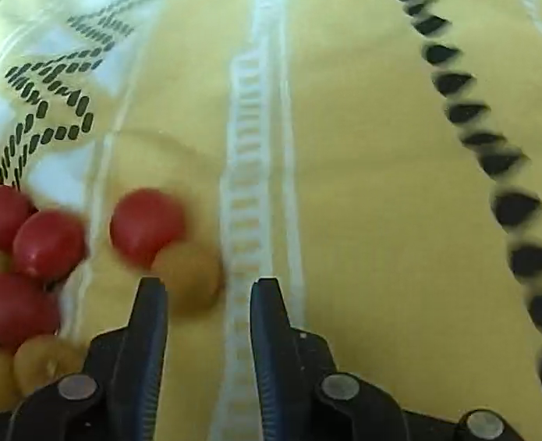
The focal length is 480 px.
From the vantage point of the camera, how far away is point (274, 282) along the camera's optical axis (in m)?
0.12

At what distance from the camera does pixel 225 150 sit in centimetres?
19.0

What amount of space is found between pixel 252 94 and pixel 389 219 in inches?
3.61

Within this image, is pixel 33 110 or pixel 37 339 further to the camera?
pixel 33 110

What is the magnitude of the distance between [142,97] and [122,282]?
9.8cm

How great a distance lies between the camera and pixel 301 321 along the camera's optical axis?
0.14 meters

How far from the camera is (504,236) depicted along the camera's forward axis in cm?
13.6

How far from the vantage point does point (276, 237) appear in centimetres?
15.3

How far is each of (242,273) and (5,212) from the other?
0.10m

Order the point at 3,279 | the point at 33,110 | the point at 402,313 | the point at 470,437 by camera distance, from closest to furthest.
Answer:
the point at 470,437
the point at 402,313
the point at 3,279
the point at 33,110

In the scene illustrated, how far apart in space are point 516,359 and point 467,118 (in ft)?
0.32

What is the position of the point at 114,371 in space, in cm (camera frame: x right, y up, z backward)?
(-2.9, -2.9, -8.4)

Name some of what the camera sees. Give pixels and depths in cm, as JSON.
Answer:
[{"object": "red tomato", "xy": [147, 225], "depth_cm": 15.7}]

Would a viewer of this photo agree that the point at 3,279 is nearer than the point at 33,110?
Yes

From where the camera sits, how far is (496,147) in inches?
6.23

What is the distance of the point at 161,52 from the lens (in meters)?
0.23

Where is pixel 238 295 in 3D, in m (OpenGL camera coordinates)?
(-0.010, -0.023, -0.146)

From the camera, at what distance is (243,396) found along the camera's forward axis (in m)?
0.13
